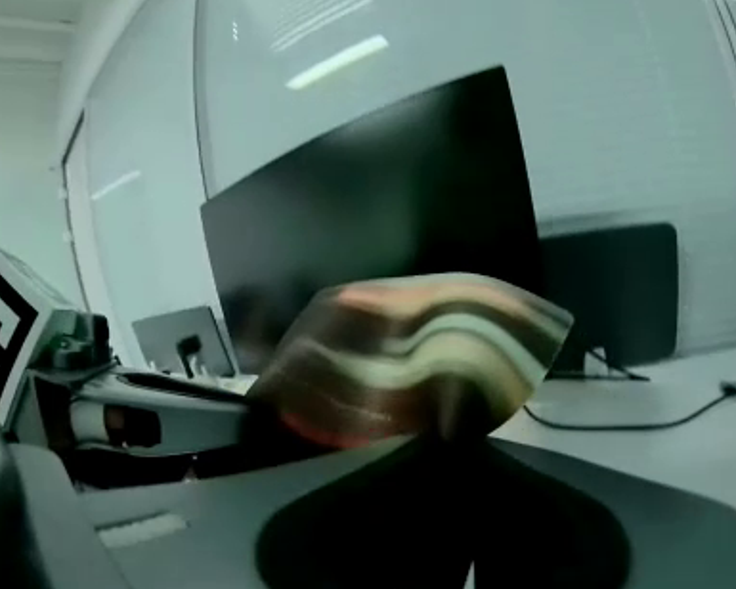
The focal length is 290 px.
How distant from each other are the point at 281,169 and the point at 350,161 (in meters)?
0.142

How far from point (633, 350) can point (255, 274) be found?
2.377 feet

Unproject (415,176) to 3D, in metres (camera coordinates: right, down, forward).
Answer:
(0.056, -0.151, 0.356)

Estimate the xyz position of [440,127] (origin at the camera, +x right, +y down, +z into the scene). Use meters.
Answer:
(0.079, -0.208, 0.323)

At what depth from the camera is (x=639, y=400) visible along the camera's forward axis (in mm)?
302

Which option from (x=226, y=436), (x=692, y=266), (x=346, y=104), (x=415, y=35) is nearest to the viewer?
(x=226, y=436)

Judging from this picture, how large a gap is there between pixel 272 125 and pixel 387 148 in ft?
1.554

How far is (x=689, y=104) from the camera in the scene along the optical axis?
24.2 centimetres

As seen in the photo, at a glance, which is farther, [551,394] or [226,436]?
[551,394]

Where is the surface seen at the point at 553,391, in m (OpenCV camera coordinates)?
(0.314, 0.173, 0.417)

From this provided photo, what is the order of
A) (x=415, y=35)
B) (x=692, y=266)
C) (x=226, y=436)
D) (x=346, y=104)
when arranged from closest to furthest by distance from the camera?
(x=226, y=436), (x=692, y=266), (x=415, y=35), (x=346, y=104)

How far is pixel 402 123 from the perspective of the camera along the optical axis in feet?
1.145

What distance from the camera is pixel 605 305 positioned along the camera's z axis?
379 millimetres

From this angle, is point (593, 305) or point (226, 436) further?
point (593, 305)

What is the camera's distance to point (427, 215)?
1.179 feet

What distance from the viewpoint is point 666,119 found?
0.277 meters

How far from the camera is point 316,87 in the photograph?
0.603 meters

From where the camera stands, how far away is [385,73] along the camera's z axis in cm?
51.8

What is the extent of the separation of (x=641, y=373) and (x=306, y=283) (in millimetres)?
616

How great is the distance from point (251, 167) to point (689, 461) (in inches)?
40.93

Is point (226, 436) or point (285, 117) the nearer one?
point (226, 436)

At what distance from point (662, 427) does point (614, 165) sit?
43.8 cm

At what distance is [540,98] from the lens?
390mm
